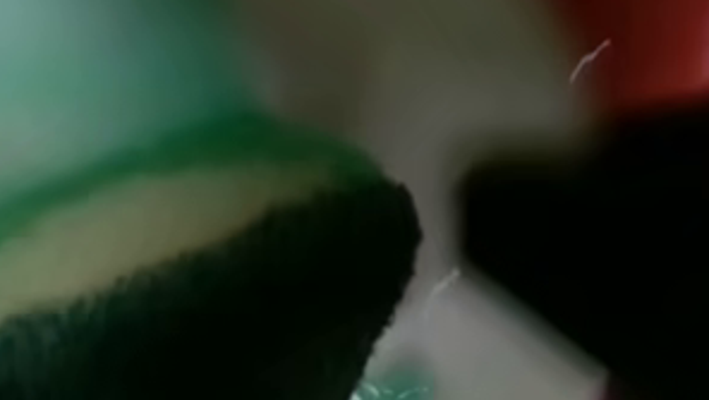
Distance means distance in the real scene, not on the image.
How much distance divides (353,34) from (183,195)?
0.087ft

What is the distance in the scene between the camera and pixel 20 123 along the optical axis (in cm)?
6.2

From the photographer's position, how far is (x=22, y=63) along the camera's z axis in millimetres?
60

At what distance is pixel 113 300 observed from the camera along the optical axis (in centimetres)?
6.1

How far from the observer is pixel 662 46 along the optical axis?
112mm

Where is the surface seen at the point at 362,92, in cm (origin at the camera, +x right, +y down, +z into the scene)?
(0.1, -1.1, 8.4)

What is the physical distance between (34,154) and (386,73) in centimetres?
3.9

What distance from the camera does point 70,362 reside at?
61mm

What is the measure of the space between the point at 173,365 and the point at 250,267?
11mm

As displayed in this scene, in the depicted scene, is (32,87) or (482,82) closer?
(32,87)

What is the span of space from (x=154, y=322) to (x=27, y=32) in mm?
26

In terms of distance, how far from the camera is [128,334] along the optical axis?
0.062m

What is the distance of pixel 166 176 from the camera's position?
2.62 inches

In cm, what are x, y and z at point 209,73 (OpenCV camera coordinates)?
(-1.3, -1.2, 7.0)

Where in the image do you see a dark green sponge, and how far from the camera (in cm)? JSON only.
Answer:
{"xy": [149, 353], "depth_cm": 6.3}

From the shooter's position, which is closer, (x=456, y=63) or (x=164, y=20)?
(x=164, y=20)

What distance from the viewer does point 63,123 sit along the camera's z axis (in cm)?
6.4

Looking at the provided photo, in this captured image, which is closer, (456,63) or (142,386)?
(142,386)
